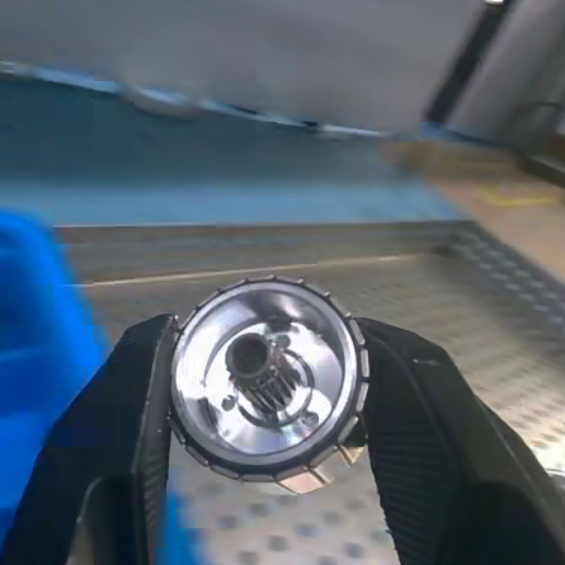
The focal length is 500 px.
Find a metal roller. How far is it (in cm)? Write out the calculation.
Pixel: (265, 382)
Edge pixels: (243, 479), (293, 281)
Size in the image = √((293 - 243)² + (479 - 281)²) = 204 px
Physical size ≈ 3.8 cm
Depth = focal length · physical size / size in the image = 500 · 3.8 / 204 = 9.3 cm
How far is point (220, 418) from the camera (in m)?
0.091
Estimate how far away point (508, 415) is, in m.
0.308
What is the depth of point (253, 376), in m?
0.094
